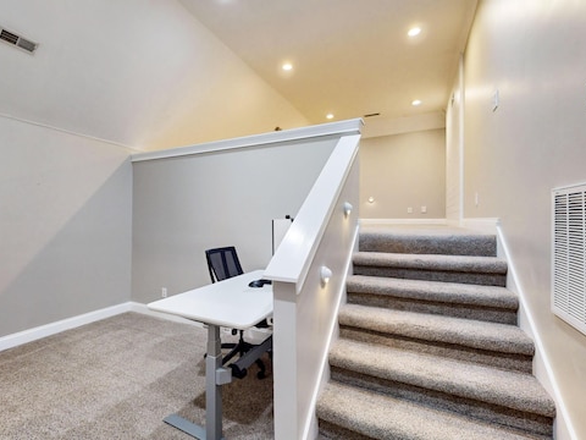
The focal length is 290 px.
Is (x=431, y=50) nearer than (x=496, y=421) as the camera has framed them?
No

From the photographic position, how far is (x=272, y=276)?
4.34 ft

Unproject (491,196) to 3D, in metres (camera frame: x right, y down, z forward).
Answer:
(1.66, -0.20, 2.70)

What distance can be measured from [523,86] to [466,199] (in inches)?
83.4

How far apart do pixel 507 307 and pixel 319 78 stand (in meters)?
4.11

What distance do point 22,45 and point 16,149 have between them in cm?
97

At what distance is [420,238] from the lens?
103 inches

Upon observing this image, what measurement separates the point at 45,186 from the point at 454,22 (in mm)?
4912

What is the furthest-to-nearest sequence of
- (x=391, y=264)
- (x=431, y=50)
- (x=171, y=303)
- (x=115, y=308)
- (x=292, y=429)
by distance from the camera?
(x=431, y=50) > (x=115, y=308) > (x=391, y=264) > (x=171, y=303) > (x=292, y=429)

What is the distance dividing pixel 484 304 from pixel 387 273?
0.64 m

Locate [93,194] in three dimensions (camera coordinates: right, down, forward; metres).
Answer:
(-2.41, -0.30, 3.26)

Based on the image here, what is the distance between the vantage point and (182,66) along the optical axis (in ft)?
11.0

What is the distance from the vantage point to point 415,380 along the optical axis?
1612 mm

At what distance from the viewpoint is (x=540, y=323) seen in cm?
166

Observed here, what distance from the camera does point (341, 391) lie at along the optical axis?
1695 mm

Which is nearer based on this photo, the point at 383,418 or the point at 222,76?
the point at 383,418

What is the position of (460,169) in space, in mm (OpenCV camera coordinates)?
(2254, -692, 4285)

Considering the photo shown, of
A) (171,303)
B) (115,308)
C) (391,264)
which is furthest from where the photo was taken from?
(115,308)

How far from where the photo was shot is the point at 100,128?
3.19 m

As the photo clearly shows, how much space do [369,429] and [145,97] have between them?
145 inches

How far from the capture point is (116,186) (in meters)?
3.53

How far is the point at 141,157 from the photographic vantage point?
3.61 metres

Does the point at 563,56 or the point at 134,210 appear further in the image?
the point at 134,210
